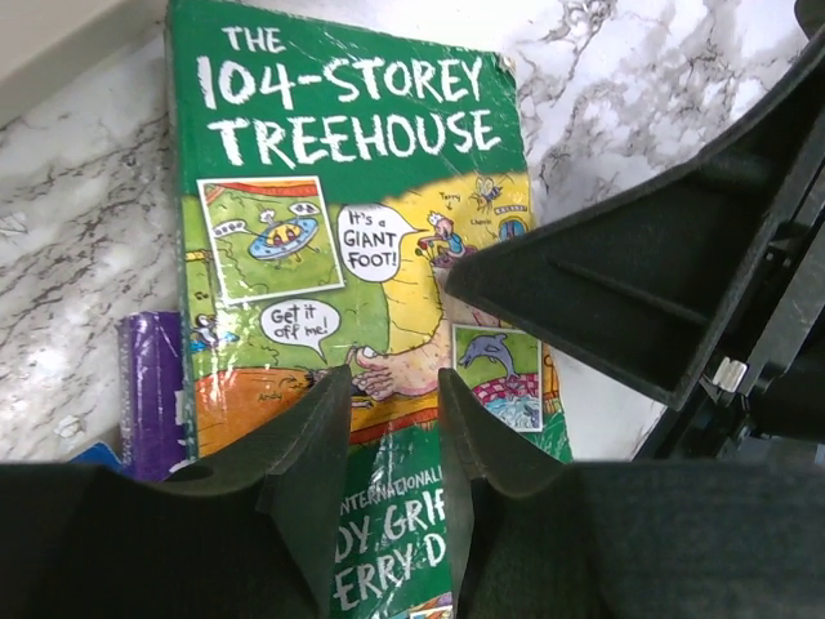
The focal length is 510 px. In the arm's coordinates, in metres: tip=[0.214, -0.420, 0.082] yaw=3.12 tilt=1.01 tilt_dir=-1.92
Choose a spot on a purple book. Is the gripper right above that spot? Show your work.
Purple book: at (152, 432)
Spot straight below the gripper: (374, 376)
Error right in the image ≈ -0.064 m
Error up in the image ≈ -0.015 m
Image right, in the arm's axes = (cos(yaw), sin(yaw)) = (cos(3.12), sin(3.12)) = (-1.000, 0.022)
Image up, in the arm's axes = (-sin(yaw), cos(yaw)) = (-0.022, -1.000)
Move = error right · image right + error up · image up = -0.064 · (-1.000, 0.022) + (-0.015) · (-0.022, -1.000) = (0.064, 0.014) m
Goal = tip + move = (0.214, -0.420) + (0.064, 0.014) = (0.278, -0.406) m
Distance to move = √(0.064² + 0.014²) = 0.066 m
Lined up (within 0.02 m)? 0.066 ≥ 0.02, so no
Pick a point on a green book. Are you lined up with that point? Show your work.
Green book: at (351, 157)
Spot straight below the gripper: (374, 376)
Error right in the image ≈ -0.005 m
Error up in the image ≈ 0.074 m
Image right, in the arm's axes = (cos(yaw), sin(yaw)) = (cos(3.12), sin(3.12)) = (-1.000, 0.022)
Image up, in the arm's axes = (-sin(yaw), cos(yaw)) = (-0.022, -1.000)
Move = error right · image right + error up · image up = -0.005 · (-1.000, 0.022) + 0.074 · (-0.022, -1.000) = (0.003, -0.074) m
Goal = tip + move = (0.214, -0.420) + (0.003, -0.074) = (0.217, -0.494) m
Distance to move = √(0.003² + (-0.074)²) = 0.074 m
Lined up (within 0.02 m)? 0.074 ≥ 0.02, so no
